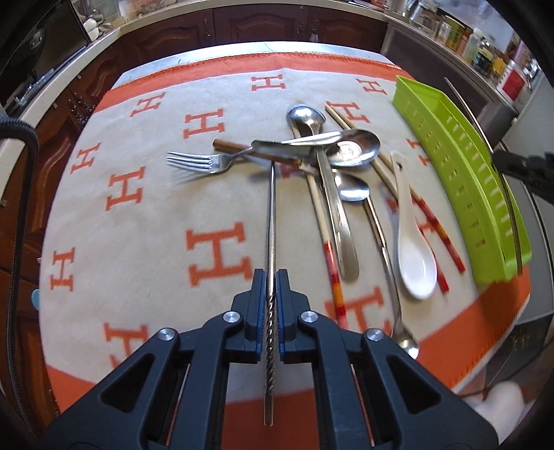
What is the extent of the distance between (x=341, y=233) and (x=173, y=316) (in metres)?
0.14

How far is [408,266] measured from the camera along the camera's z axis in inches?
5.60

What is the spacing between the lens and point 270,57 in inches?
11.87

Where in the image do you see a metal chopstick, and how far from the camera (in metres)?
(271, 215), 0.162 metres

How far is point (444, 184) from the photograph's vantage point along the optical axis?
18.6 cm

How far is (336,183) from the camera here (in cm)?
17.5

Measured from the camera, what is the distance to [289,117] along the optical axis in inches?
8.42

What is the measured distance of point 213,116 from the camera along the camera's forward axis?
21.9 cm

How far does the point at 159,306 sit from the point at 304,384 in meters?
0.12

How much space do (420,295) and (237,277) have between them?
142mm

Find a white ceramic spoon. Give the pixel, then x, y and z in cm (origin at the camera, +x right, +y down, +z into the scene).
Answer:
[413, 256], at (12.0, 3.3, 14.8)

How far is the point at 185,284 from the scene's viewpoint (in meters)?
0.14

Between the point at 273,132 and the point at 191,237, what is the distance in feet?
0.44

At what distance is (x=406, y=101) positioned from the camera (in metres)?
0.22

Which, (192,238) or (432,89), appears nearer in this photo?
(192,238)

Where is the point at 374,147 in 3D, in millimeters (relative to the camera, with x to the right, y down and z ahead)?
(99, -67, 180)

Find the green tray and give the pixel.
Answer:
[464,180]

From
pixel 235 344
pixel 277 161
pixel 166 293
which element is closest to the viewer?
pixel 235 344

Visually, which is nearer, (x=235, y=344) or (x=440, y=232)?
(x=235, y=344)

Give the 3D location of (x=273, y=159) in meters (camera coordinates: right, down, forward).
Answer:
(0.002, -0.048, 0.175)
